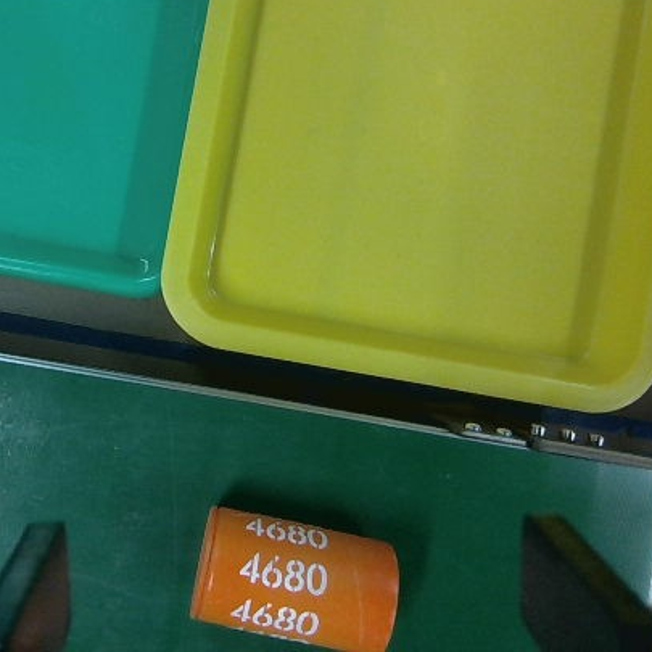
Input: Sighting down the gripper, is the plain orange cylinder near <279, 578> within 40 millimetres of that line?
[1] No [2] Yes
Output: 1
